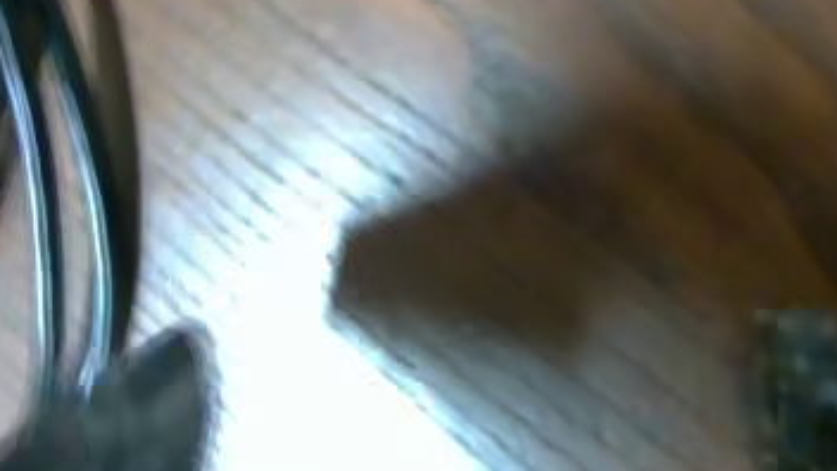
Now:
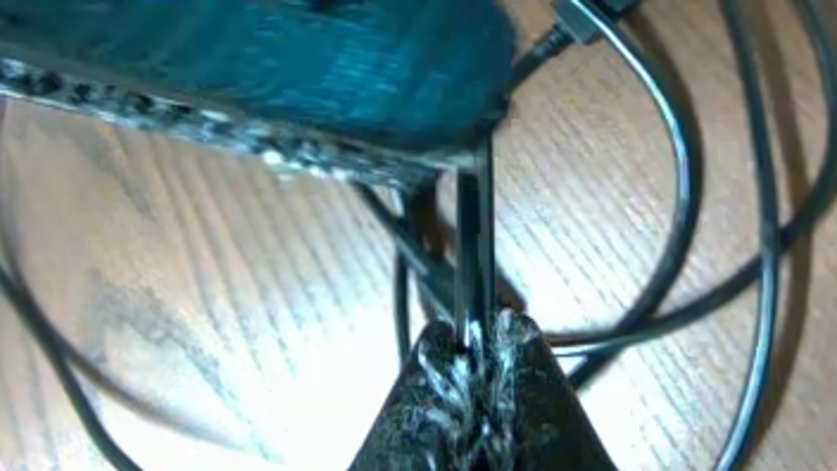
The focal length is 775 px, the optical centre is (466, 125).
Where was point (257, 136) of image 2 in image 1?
moved
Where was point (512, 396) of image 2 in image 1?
on the gripper
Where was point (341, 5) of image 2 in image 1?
moved
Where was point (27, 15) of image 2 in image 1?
moved
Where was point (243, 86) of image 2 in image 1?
moved
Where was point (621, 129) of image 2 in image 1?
out of view
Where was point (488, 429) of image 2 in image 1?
on the gripper
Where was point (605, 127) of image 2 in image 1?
out of view
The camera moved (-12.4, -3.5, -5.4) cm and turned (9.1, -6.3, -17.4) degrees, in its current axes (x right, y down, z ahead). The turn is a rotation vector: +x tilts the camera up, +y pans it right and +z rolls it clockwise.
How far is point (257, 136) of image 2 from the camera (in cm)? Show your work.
Match in image 1: it moved, so can't triangulate
Estimated depth ≈ 7.0 cm
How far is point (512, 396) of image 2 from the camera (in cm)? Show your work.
Match in image 1: it moves with the camera, so can't triangulate
Estimated depth ≈ 7.8 cm
